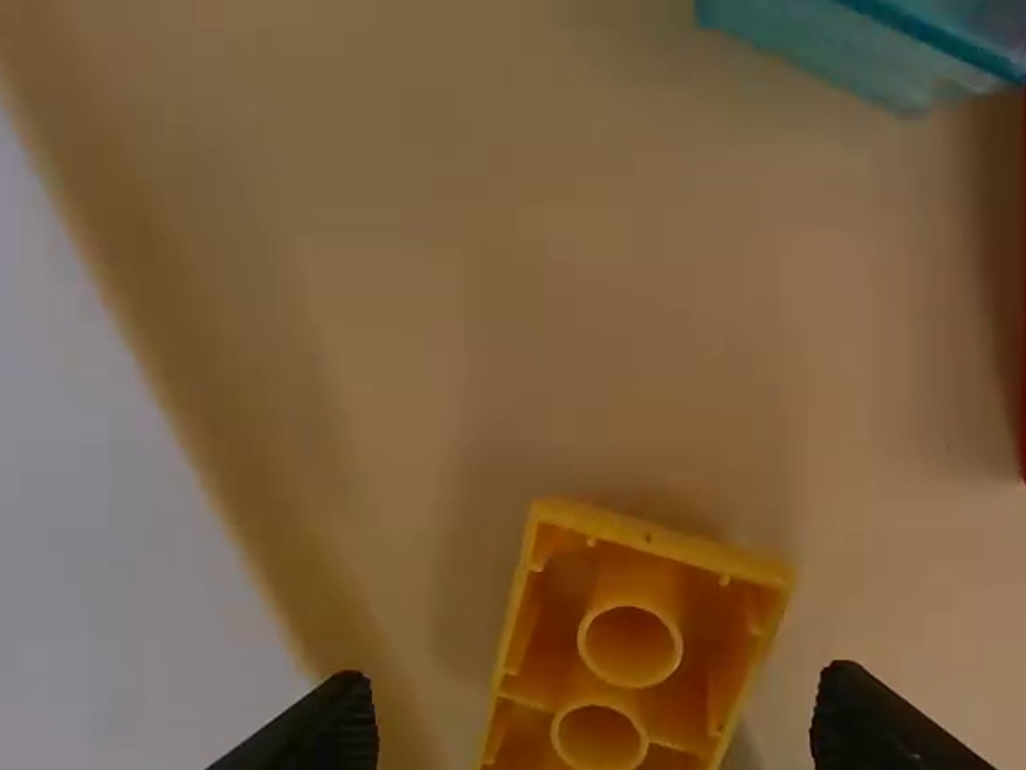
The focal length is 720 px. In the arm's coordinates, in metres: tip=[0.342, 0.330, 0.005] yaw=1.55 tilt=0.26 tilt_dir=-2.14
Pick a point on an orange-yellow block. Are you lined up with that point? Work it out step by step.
Orange-yellow block: at (625, 692)
Spot straight below the gripper: (596, 706)
Gap right in the image ~ 0.004 m
Gap up in the image ~ 0.001 m
Image right, in the arm's axes = (cos(yaw), sin(yaw)) = (cos(1.55), sin(1.55)) = (0.021, 1.000)
Image up, in the arm's axes = (-sin(yaw), cos(yaw)) = (-1.000, 0.021)
Move = gap right * image right + gap up * image up = 0.004 * (0.021, 1.000) + 0.001 * (-1.000, 0.021) = (-0.001, 0.004) m
New position = tip + move = (0.342, 0.330) + (-0.001, 0.004) = (0.341, 0.334) m
Distance to move = sqrt((-0.001)**2 + 0.004**2) = 0.004 m
Lined up (within 0.02 m)? 0.004 < 0.02, so yes
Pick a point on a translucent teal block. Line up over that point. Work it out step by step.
Translucent teal block: at (889, 37)
Spot straight below the gripper: (596, 706)
Gap right in the image ~ 0.028 m
Gap up in the image ~ 0.078 m
Image right, in the arm's axes = (cos(yaw), sin(yaw)) = (cos(1.55), sin(1.55)) = (0.021, 1.000)
Image up, in the arm's axes = (-sin(yaw), cos(yaw)) = (-1.000, 0.021)
Move = gap right * image right + gap up * image up = 0.028 * (0.021, 1.000) + 0.078 * (-1.000, 0.021) = (-0.077, 0.030) m
New position = tip + move = (0.342, 0.330) + (-0.077, 0.030) = (0.265, 0.360) m
Distance to move = sqrt((-0.077)**2 + 0.030**2) = 0.083 m
Lined up already (within 0.02 m)? 0.083 >= 0.02, so no
